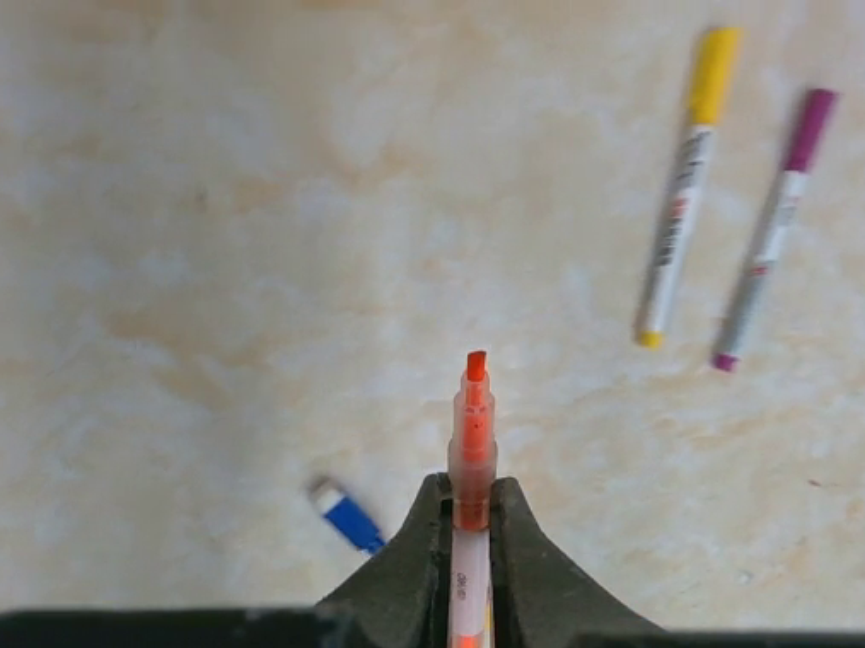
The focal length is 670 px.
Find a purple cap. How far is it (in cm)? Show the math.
Pixel: (823, 101)
Endpoints: (794, 169), (825, 89)
Span in the image = sqrt((825 - 794)**2 + (169 - 89)**2) = 86 px
Real span ~ 3.8 cm
Depth = focal length * real span / span in the image = 670 * 3.8 / 86 = 29.6 cm
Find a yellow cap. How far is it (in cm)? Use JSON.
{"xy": [720, 43], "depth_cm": 28.3}
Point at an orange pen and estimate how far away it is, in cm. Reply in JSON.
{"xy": [473, 451], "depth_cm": 12.9}
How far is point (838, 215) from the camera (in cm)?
34.0
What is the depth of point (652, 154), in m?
0.293
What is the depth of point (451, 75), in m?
0.253
